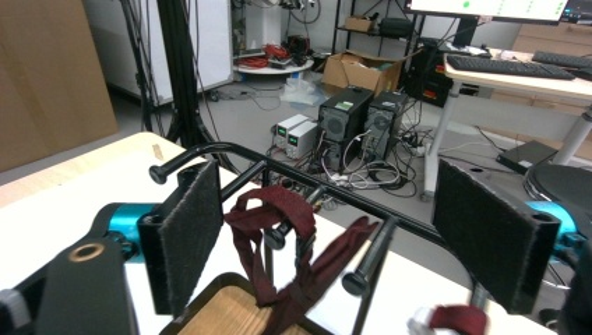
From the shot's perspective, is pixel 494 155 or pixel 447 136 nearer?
pixel 494 155

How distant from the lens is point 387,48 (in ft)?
9.188

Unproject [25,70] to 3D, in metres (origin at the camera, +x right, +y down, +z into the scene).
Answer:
(-1.263, -0.451, 1.411)

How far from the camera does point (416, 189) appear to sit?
1.584 metres

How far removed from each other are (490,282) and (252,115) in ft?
7.151

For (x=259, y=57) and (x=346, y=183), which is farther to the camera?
(x=259, y=57)

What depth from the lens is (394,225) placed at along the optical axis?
0.160 metres

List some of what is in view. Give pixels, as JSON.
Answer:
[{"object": "dark red strap", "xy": [289, 204]}]

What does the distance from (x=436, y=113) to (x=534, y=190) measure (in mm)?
1680

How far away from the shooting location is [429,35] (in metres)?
2.682

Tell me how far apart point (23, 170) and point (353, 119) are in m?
1.685

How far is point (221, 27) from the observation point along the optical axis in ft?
7.254

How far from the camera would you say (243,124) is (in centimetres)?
205.7

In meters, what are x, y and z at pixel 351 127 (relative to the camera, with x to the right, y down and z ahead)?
(0.282, -0.200, 1.553)

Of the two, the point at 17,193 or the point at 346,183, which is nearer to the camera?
the point at 17,193

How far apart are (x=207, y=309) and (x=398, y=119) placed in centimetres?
157.4

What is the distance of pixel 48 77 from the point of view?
1.479 meters

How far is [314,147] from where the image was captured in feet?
5.526
